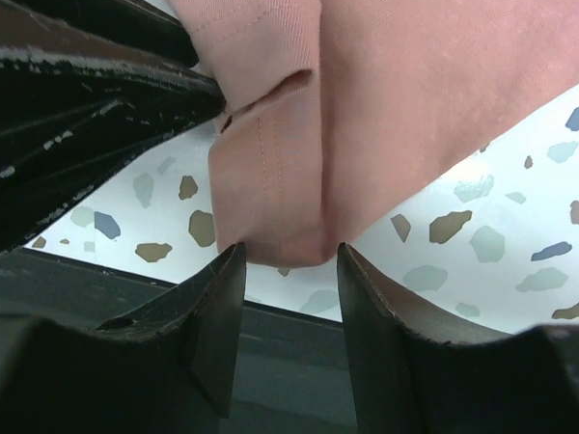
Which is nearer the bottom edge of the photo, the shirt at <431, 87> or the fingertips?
the fingertips
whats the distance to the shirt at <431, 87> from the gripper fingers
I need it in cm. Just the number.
8.4
